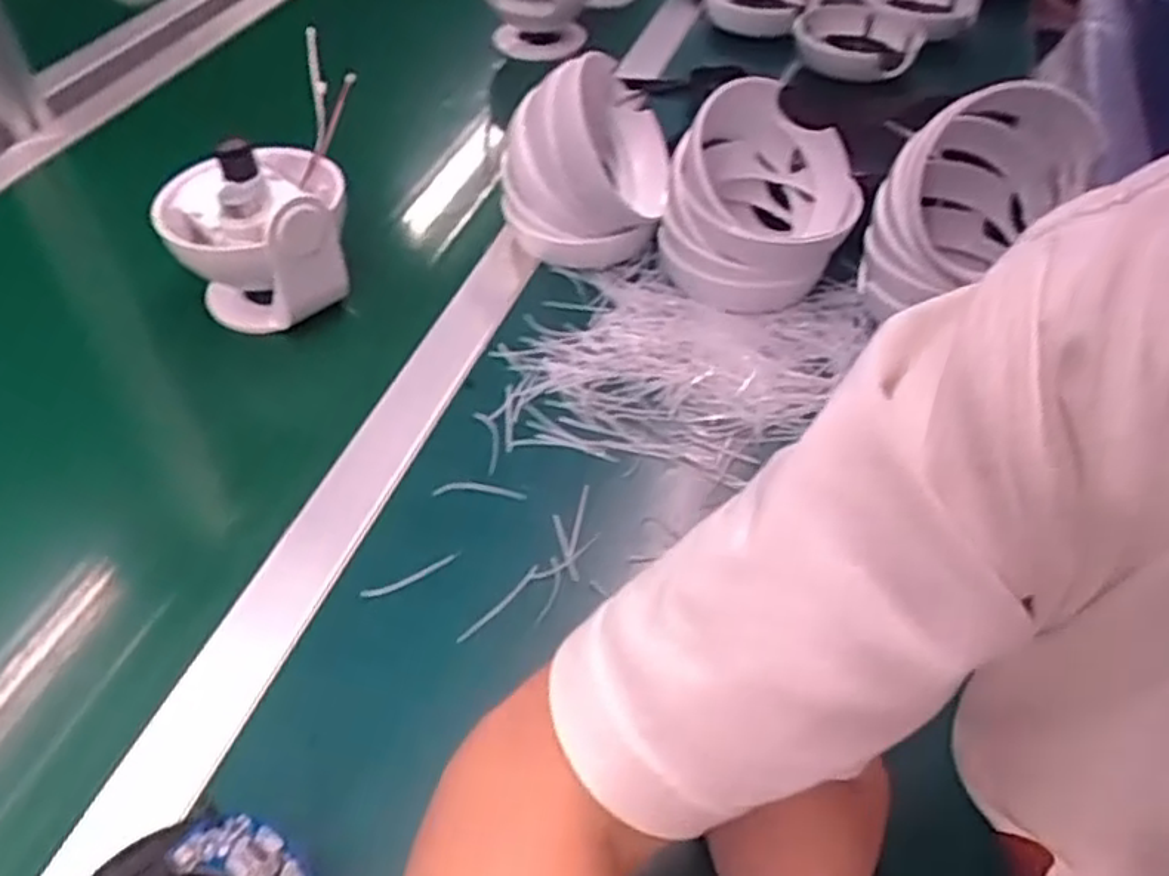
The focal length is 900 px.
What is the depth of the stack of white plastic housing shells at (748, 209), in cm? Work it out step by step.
Edges: (834, 129), (716, 307)
Actual size ~ 14.6 cm
Size in pixels = sqrt((834 - 716)**2 + (307 - 129)**2) = 214 px
Depth = focal length * actual size / size in pixels = 900 * 14.6 / 214 = 61.4 cm
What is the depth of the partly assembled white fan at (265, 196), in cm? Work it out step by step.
Edges: (307, 28), (305, 319)
Actual size ~ 19.2 cm
Size in pixels = sqrt((307 - 305)**2 + (319 - 28)**2) = 291 px
Depth = focal length * actual size / size in pixels = 900 * 19.2 / 291 = 59.4 cm
